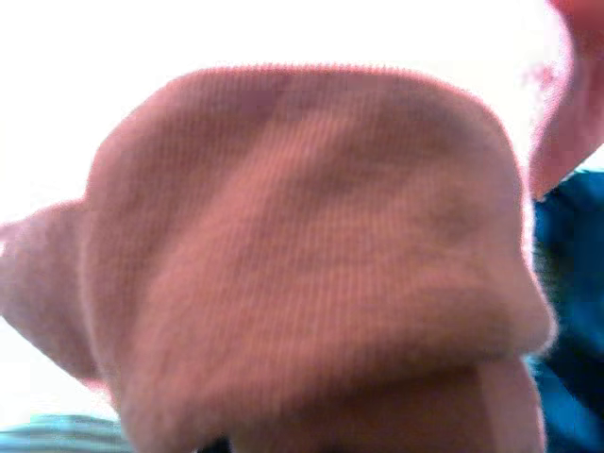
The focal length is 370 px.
Q: If I'm looking through this camera, how far away is the spot at pixel column 41, row 67?
A: Close to 5.1 in.
